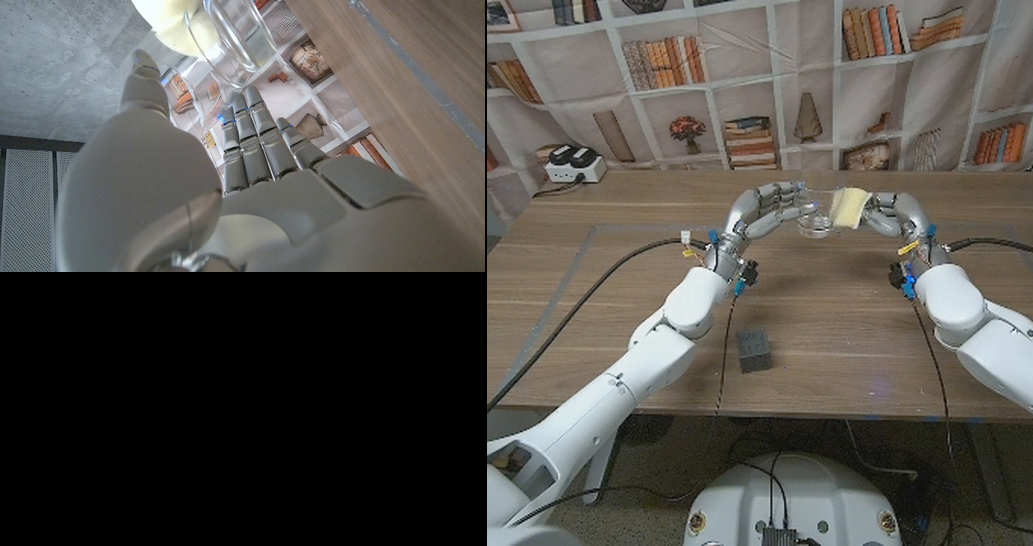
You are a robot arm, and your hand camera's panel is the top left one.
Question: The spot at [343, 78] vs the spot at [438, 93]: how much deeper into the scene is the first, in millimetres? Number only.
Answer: 253

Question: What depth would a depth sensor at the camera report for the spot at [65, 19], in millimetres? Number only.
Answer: 651

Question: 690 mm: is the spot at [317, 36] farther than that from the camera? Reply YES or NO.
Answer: NO

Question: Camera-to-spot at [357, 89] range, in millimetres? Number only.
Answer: 413

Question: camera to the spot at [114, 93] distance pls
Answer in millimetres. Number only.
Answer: 1022

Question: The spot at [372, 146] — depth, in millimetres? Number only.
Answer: 444

